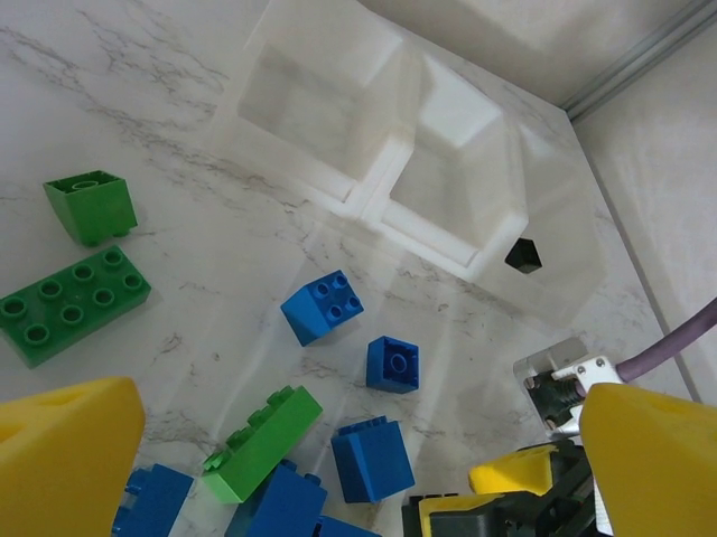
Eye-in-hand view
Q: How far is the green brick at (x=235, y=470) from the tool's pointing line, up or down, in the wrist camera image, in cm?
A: Just 11.7 cm down.
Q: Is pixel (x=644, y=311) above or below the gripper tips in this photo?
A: Pixel (x=644, y=311) appears above the gripper tips in the photo.
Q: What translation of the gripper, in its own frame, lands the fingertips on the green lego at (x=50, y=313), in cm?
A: Measured from the fingertips in the tool frame, the green lego at (x=50, y=313) lies 14.7 cm left, 4.8 cm down and 9.6 cm forward.
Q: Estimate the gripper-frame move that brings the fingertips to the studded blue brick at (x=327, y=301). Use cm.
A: You'd move 2.2 cm left, 8.0 cm down and 15.8 cm forward.
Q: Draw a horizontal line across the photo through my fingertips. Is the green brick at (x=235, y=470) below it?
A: Yes.
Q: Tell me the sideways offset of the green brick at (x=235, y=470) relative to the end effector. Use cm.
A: Close to 6.1 cm left.
